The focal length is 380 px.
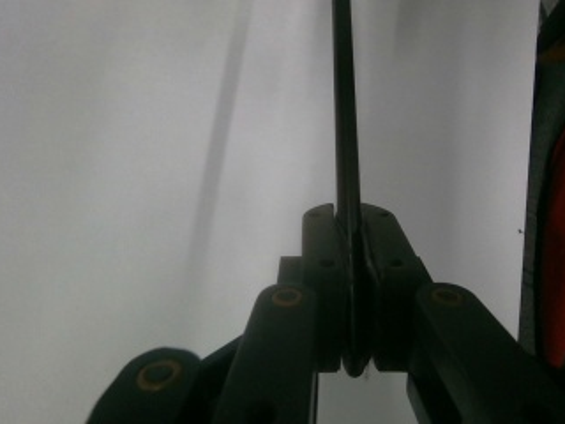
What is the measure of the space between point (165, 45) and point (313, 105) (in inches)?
2.79

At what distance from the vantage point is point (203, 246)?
15.7 cm

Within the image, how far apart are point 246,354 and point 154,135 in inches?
5.06

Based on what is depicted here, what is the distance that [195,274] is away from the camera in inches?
6.08

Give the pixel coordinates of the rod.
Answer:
(345, 106)

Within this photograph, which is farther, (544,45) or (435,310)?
(544,45)

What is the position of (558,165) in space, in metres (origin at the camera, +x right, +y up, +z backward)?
(0.180, 0.031, -0.235)

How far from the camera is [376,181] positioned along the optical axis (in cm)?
16.8

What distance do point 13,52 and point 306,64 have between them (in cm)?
12.4

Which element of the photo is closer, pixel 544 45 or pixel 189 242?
pixel 189 242

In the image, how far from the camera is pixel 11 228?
0.502 ft

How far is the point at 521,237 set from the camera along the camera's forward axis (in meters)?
0.166

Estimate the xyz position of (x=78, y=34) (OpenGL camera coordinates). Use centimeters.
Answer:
(-8.8, 7.7, -17.2)

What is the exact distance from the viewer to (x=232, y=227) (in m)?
0.159

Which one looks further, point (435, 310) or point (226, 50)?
point (226, 50)

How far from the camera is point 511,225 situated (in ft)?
0.550

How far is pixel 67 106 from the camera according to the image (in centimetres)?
16.5

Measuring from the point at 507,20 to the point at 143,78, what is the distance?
0.605ft
